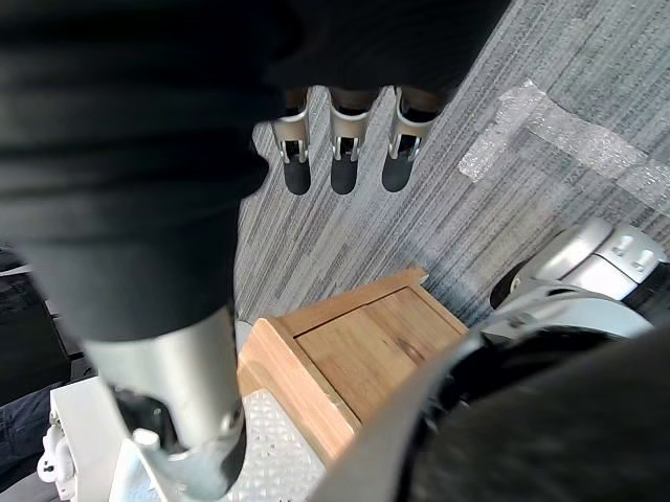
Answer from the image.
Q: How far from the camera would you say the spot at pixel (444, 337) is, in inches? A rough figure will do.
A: 20 in
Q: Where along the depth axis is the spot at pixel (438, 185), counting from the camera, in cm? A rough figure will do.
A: 62 cm
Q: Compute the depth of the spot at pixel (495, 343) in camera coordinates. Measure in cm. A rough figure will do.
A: 13 cm
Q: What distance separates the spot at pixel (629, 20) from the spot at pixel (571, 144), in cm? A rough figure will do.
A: 18 cm
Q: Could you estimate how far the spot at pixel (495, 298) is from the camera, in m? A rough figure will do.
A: 0.58 m
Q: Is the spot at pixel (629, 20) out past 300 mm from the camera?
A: yes
